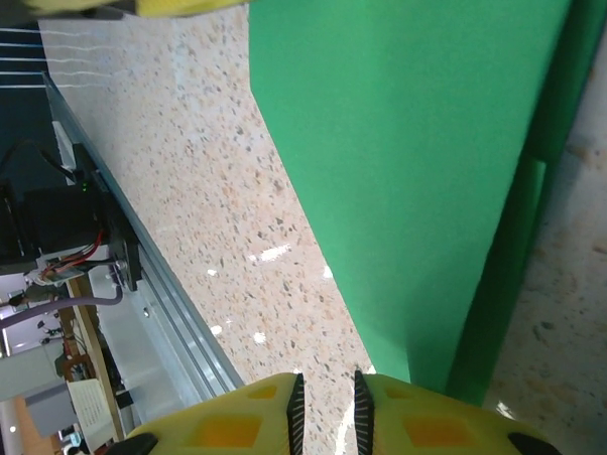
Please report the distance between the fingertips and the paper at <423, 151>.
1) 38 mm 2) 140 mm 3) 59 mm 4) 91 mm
3
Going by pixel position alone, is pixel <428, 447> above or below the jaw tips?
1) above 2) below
2
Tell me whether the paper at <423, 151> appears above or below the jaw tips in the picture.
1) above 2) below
1
